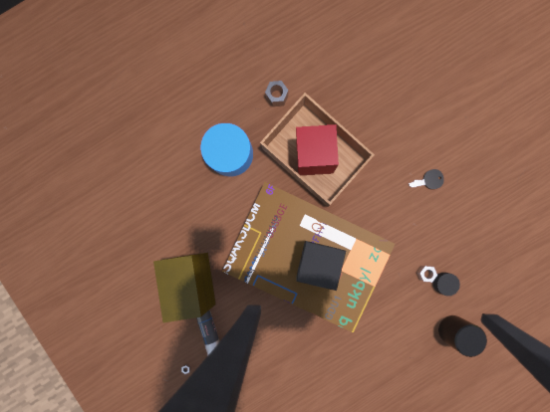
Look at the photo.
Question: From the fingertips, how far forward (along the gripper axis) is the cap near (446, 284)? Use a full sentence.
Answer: To be level with the cap near (446, 284), the gripper must still advance 8.1 in.

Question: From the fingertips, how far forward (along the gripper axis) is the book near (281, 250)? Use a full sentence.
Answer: To be level with the book near (281, 250), the gripper must still advance 7.8 in.

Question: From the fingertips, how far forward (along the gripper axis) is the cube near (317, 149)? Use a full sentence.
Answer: To be level with the cube near (317, 149), the gripper must still advance 8.3 in.

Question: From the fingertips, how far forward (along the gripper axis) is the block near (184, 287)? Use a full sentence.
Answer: To be level with the block near (184, 287), the gripper must still advance 6.1 in.

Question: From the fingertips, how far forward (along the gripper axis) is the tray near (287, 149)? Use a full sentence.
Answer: To be level with the tray near (287, 149), the gripper must still advance 10.1 in.

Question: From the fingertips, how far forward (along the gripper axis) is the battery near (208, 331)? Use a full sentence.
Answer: To be level with the battery near (208, 331), the gripper must still advance 6.9 in.

